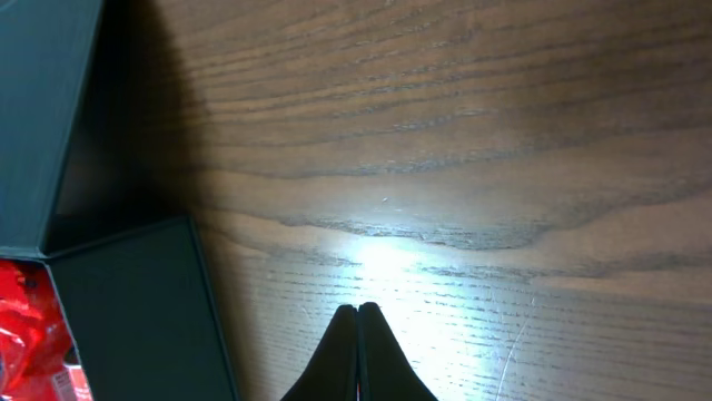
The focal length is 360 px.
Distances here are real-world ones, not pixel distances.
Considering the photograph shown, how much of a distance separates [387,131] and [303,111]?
4.5cm

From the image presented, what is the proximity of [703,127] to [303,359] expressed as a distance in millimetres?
211

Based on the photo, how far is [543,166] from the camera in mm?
135

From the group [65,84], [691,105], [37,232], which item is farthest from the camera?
[65,84]

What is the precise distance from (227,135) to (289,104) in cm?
4.7

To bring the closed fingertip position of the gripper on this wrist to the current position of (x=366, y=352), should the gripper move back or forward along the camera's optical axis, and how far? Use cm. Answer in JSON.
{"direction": "back", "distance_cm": 2.8}

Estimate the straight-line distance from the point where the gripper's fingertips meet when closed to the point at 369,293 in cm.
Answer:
9.0

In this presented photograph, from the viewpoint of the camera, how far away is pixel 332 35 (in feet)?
0.523

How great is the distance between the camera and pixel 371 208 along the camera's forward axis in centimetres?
17.2

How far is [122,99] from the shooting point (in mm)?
235

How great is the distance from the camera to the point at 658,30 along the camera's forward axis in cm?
11.1

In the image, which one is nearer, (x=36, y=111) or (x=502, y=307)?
(x=502, y=307)

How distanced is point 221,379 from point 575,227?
0.755 ft

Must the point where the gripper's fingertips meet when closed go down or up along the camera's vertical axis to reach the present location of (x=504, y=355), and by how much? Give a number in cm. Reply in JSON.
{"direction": "down", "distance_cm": 3.5}

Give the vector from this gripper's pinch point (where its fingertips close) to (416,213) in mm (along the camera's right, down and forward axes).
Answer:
(29, -28, 67)

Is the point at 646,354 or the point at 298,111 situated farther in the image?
the point at 298,111

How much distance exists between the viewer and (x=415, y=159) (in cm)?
15.6

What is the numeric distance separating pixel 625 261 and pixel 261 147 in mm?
168

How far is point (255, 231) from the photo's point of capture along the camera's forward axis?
0.209 meters

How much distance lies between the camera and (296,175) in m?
0.187

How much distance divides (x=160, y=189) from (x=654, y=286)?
0.263 metres

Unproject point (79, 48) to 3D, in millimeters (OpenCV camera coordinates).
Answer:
(-140, -77, 183)

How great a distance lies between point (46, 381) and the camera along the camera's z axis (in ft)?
0.823

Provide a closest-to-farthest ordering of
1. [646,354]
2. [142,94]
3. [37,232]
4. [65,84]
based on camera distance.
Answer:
[646,354] < [37,232] < [65,84] < [142,94]

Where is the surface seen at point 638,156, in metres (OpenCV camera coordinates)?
(0.097, -0.014, 0.121)

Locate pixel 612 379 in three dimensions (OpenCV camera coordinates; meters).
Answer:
(0.103, 0.071, 0.141)

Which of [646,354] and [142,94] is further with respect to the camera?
[142,94]
